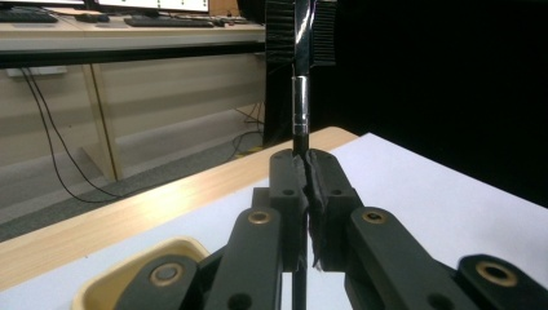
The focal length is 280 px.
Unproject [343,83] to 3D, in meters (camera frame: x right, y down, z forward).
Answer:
(0.327, -0.342, 1.336)

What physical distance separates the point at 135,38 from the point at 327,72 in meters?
0.869

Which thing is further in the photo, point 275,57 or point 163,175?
point 163,175

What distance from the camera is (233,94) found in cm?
178.7

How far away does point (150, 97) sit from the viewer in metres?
1.419

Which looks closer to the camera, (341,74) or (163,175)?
(341,74)

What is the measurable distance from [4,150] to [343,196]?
1.443 meters

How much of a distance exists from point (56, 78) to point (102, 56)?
41.9 cm

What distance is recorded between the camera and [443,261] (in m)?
0.359

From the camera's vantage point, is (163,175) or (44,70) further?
(163,175)

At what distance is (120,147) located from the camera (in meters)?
1.526

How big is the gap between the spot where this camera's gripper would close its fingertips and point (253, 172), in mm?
413

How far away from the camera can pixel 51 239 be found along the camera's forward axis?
34.9cm

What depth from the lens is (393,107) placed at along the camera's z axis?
1.136m

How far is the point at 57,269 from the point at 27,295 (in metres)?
0.030

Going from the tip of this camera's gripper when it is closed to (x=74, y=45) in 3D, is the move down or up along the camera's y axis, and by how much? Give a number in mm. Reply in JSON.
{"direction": "up", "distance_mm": 337}

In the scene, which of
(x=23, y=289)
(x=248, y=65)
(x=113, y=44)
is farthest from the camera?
(x=248, y=65)

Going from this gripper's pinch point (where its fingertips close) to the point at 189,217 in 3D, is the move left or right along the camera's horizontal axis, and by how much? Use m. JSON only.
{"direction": "left", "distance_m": 0.124}

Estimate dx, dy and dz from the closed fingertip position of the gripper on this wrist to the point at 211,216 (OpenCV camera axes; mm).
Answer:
(-96, 76, 270)

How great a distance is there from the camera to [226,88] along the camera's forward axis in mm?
1728

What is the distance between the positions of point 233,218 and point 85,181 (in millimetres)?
1316

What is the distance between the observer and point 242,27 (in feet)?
5.288

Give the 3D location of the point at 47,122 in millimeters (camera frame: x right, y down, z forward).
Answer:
(-915, -133, 1119)

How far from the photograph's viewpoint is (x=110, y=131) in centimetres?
133.2

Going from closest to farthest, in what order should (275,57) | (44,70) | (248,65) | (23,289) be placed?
(275,57) < (23,289) < (44,70) < (248,65)

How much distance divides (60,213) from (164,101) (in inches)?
27.86

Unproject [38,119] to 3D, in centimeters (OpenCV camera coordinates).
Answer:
(-93.2, -14.0, 109.6)
